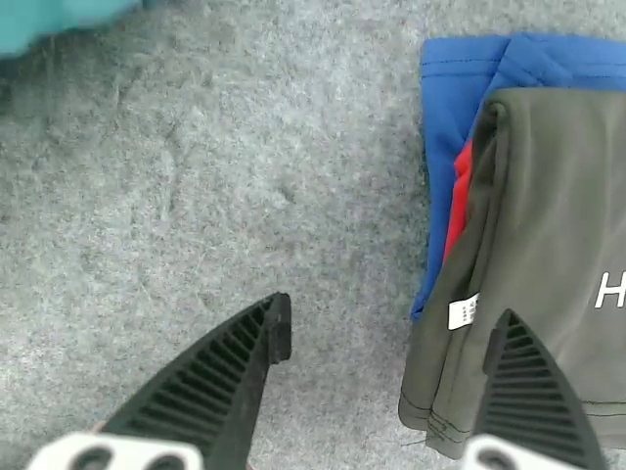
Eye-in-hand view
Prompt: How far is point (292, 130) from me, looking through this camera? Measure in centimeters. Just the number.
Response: 23.8

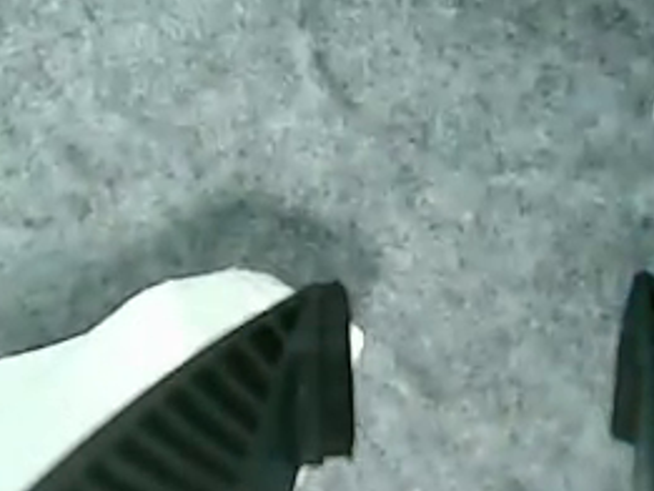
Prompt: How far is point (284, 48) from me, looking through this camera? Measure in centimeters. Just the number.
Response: 18.5

